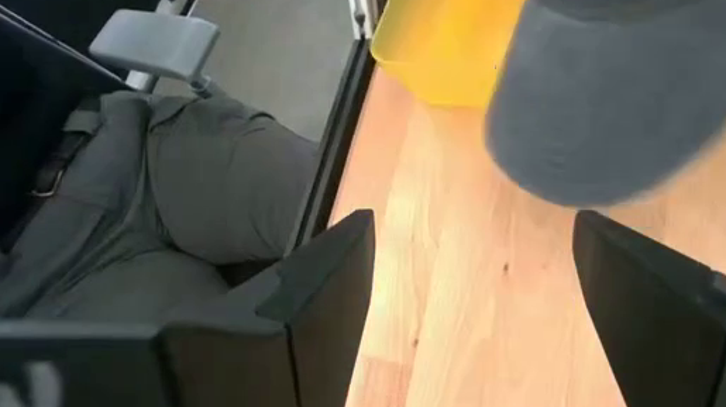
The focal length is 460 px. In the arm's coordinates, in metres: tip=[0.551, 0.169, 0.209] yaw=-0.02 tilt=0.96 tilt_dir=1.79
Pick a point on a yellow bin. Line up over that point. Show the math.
Yellow bin: at (451, 31)
Where the gripper would land: (555, 366)
Error right in the image ≈ -0.046 m
Error up in the image ≈ 0.267 m
Image right, in the arm's axes = (cos(yaw), sin(yaw)) = (cos(-0.02), sin(-0.02)) = (1.000, -0.020)
Image up, in the arm's axes = (-sin(yaw), cos(yaw)) = (0.020, 1.000)
Move = error right * image right + error up * image up = -0.046 * (1.000, -0.020) + 0.267 * (0.020, 1.000) = (-0.041, 0.268) m
New position = tip + move = (0.551, 0.169) + (-0.041, 0.268) = (0.510, 0.437) m
Distance to move = sqrt((-0.041)^2 + 0.268^2) = 0.271 m
Lined up already (within 0.02 m)? 0.271 >= 0.02, so no
